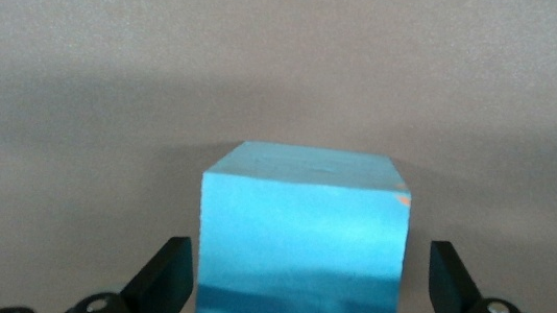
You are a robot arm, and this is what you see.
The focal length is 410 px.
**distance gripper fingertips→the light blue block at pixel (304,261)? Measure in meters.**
~0.05m

